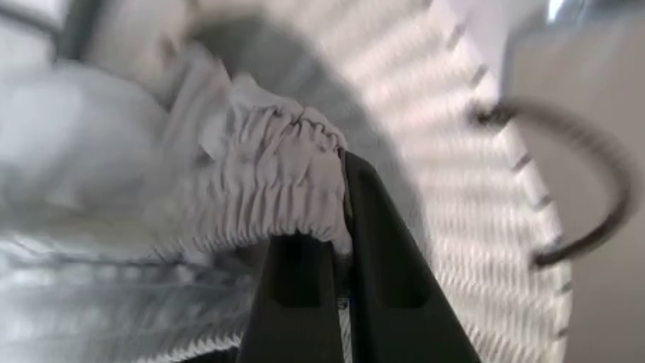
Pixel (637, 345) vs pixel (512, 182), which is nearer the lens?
pixel (512, 182)
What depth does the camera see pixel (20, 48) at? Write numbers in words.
fifty-five centimetres
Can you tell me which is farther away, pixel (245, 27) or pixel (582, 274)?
pixel (582, 274)
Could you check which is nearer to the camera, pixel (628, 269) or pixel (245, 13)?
pixel (245, 13)
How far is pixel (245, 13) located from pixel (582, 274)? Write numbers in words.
eighty centimetres
